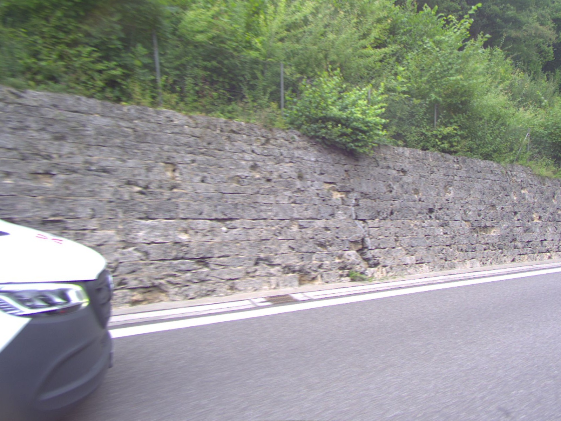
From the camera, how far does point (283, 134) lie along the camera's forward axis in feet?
23.7

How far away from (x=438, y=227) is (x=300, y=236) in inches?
168

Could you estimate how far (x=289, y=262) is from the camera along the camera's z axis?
6.60 meters

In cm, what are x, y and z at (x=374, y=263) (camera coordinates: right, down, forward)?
(210, 113, 761)

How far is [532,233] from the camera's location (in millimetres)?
11094

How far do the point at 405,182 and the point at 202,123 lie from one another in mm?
5189

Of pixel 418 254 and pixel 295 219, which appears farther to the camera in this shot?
pixel 418 254

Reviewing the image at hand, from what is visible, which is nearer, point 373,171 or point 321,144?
point 321,144

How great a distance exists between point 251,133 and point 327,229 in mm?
2437

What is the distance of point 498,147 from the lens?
38.2 feet

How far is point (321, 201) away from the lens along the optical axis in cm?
731

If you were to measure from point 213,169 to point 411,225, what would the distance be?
16.7 feet

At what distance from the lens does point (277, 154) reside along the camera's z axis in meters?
7.06

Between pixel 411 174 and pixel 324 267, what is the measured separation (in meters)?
3.74

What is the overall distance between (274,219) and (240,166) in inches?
45.6

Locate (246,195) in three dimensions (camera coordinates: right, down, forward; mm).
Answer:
(-637, -269, 6544)

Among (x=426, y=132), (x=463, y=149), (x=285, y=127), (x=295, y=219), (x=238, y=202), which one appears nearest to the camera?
(x=238, y=202)

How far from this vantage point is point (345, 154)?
7949 millimetres

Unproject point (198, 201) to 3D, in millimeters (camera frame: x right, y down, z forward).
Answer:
(-1430, -155, 6115)

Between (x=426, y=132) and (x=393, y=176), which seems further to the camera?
(x=426, y=132)

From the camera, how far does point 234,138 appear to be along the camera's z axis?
21.9 feet

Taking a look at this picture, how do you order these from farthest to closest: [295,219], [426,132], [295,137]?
1. [426,132]
2. [295,137]
3. [295,219]

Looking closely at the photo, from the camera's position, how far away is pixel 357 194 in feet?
25.8
